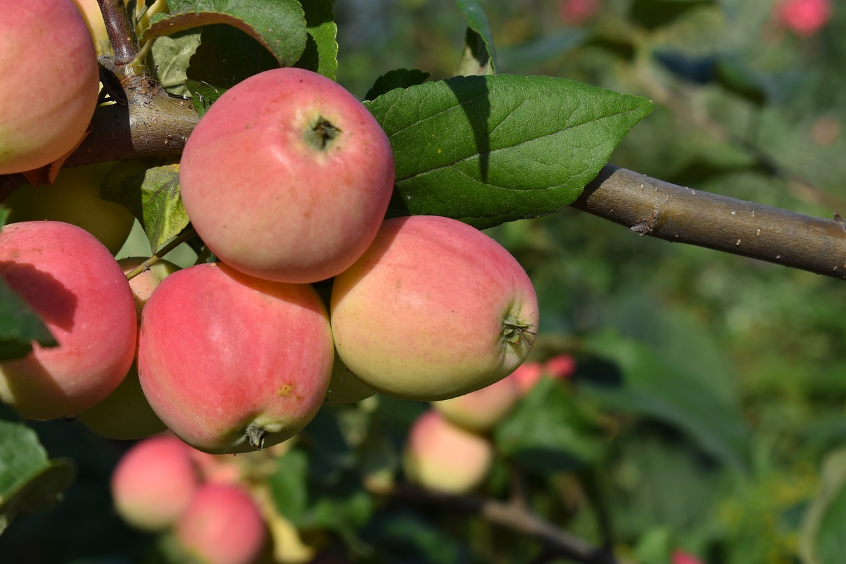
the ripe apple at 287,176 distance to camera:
26.8 centimeters
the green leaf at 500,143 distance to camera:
30.7 centimeters
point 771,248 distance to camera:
34.5 centimeters
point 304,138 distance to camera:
27.1 centimeters
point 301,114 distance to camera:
27.3 centimeters
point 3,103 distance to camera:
26.9 centimeters
